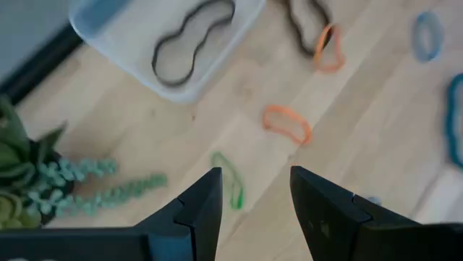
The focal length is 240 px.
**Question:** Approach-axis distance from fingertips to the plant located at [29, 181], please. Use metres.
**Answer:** 0.081 m.

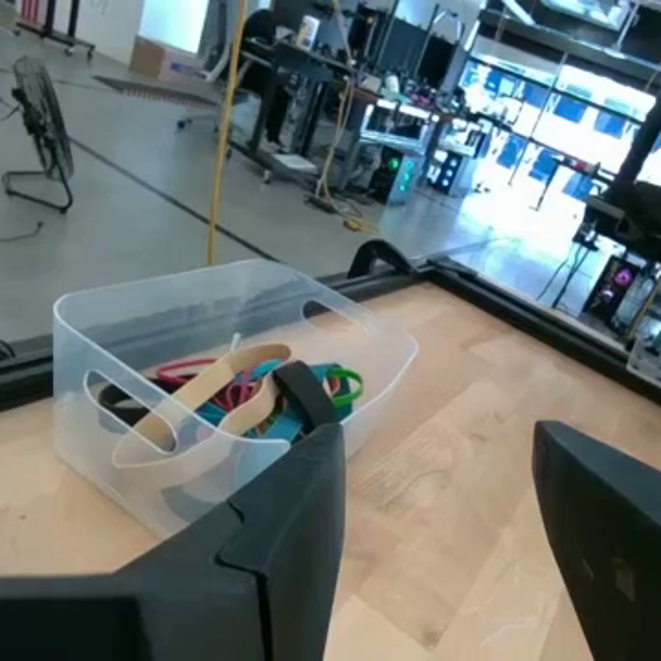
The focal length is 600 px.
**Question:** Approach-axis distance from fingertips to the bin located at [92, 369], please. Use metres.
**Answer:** 0.157 m.

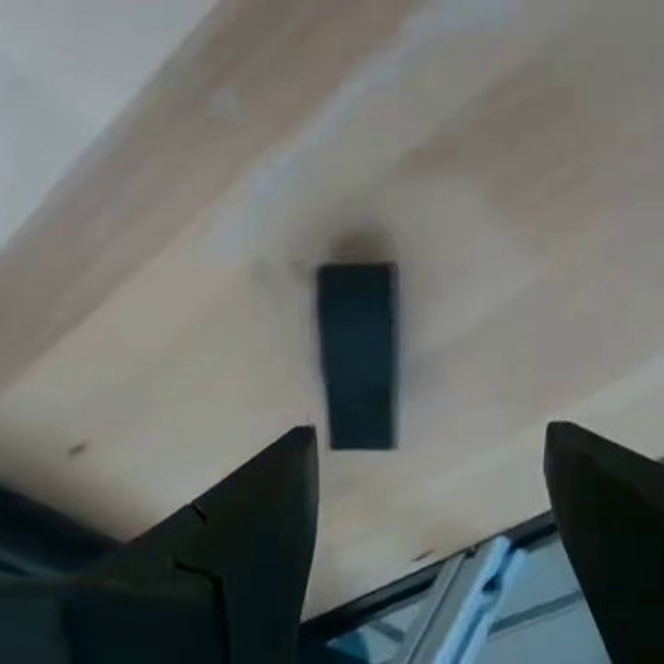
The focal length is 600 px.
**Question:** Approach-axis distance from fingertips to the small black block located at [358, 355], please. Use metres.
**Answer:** 0.053 m.

